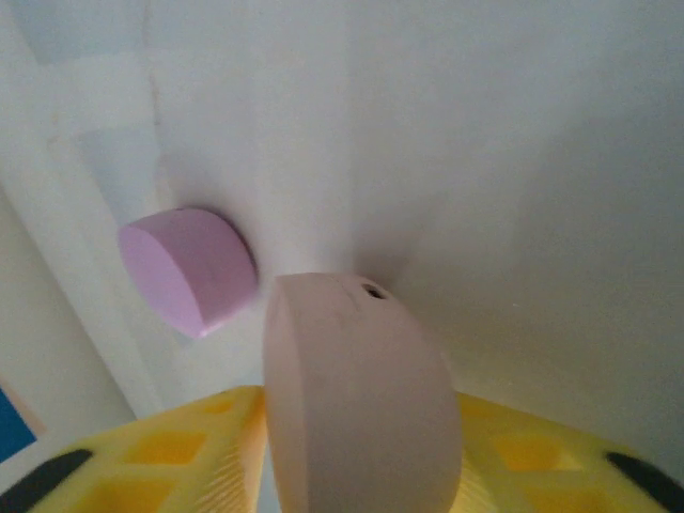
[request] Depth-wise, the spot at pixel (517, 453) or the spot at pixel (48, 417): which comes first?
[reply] the spot at pixel (517, 453)
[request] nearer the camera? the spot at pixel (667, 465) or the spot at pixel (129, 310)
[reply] the spot at pixel (667, 465)
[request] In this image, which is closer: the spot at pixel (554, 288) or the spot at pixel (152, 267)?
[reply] the spot at pixel (554, 288)
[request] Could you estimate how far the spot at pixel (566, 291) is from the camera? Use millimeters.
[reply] 66 mm
